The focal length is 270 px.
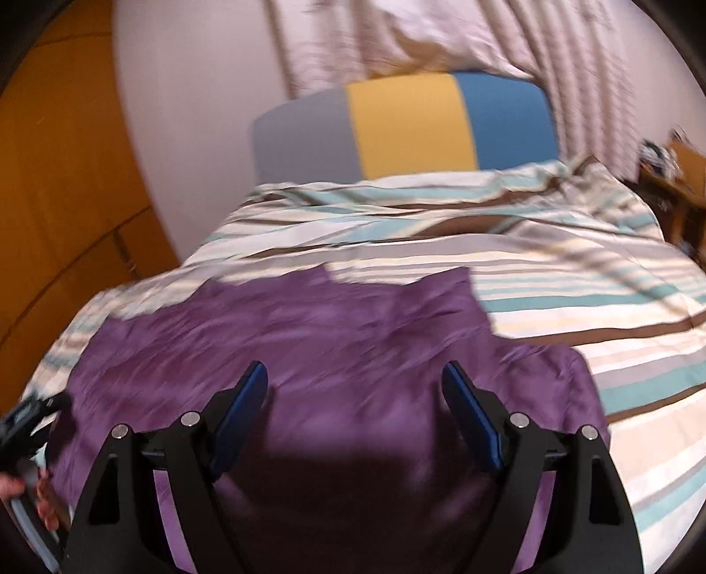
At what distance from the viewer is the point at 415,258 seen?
348mm

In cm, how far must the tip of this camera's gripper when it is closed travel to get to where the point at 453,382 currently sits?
4.8

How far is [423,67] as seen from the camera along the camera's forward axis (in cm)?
72.4

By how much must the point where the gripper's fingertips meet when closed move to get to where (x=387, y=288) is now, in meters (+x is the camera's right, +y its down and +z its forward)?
(0.032, -0.044, 0.122)

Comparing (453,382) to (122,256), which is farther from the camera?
(122,256)

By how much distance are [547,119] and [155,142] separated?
6.380 ft

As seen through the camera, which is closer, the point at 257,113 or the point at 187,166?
the point at 257,113

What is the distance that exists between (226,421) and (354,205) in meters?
0.719

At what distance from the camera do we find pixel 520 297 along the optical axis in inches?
9.67

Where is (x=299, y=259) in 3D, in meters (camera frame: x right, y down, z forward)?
(-0.081, -0.056, 0.416)

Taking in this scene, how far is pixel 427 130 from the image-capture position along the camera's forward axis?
2.463 ft

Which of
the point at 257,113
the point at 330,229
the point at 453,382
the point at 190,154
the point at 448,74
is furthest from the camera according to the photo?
the point at 190,154

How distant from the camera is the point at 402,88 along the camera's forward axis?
0.718m

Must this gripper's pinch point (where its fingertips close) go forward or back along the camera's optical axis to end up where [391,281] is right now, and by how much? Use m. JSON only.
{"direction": "forward", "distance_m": 0.192}

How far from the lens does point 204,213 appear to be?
4.446ft

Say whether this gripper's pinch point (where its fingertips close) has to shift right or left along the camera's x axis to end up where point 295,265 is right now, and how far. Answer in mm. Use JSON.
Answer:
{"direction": "left", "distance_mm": 84}

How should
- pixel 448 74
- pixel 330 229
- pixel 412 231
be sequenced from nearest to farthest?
pixel 412 231 → pixel 330 229 → pixel 448 74

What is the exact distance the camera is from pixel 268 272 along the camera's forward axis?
1.277 ft

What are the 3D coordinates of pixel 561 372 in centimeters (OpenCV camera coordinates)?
(14.3, 5.2, 13.9)

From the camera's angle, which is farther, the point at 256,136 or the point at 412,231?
the point at 256,136

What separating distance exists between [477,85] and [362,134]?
47.2cm

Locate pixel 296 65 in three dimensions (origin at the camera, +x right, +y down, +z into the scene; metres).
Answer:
(-0.224, -0.941, 0.797)

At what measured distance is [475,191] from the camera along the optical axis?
0.755 m

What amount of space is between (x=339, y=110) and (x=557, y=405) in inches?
37.95

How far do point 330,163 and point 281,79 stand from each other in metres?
0.580

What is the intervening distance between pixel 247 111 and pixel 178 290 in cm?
105.7

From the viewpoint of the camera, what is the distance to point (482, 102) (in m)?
0.684
